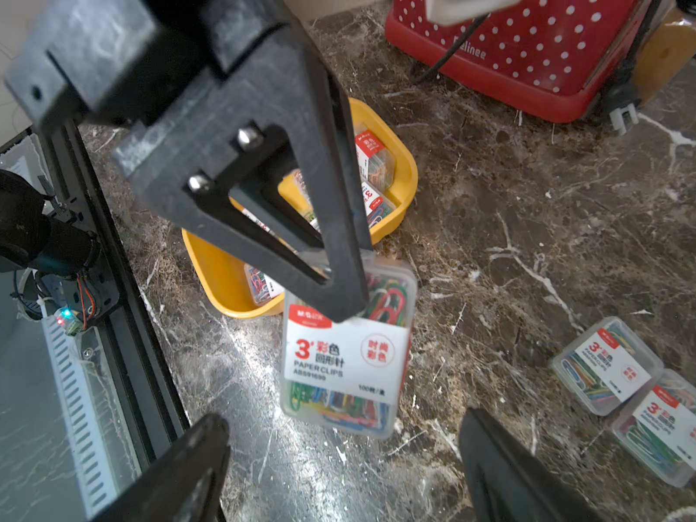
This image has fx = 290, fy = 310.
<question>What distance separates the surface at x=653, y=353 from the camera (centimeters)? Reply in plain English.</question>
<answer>The surface at x=653, y=353 lies at roughly 25.2 cm from the camera.</answer>
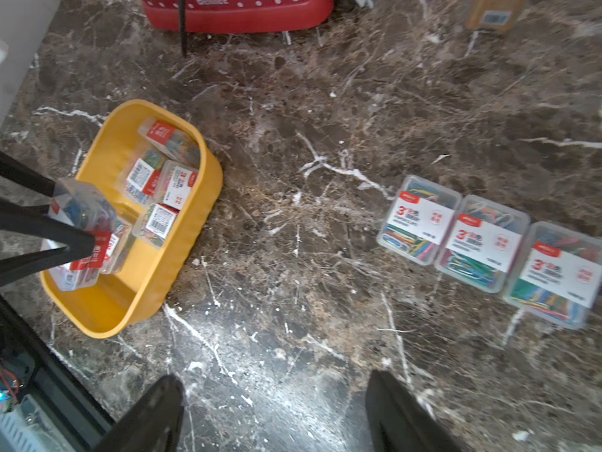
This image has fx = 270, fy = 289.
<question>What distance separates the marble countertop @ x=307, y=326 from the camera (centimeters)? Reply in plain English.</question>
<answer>The marble countertop @ x=307, y=326 lies at roughly 29.5 cm from the camera.</answer>
